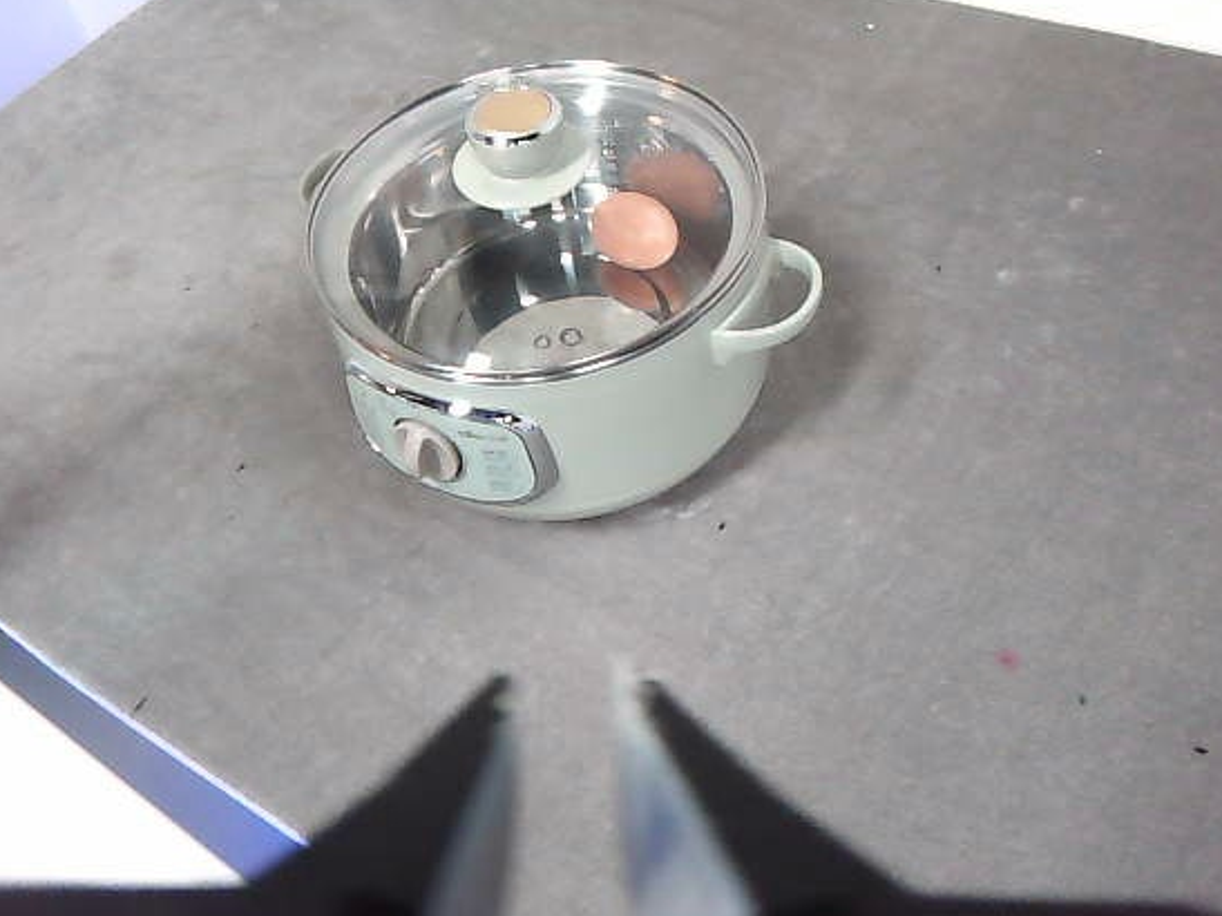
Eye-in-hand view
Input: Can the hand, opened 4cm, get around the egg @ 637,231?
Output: no
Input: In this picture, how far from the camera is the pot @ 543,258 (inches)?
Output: around 24.8in
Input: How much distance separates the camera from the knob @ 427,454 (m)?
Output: around 0.508m
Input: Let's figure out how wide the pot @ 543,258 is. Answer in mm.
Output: around 245mm
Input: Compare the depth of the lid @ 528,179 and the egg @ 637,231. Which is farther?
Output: the egg
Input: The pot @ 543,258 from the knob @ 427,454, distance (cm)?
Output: around 18.5cm
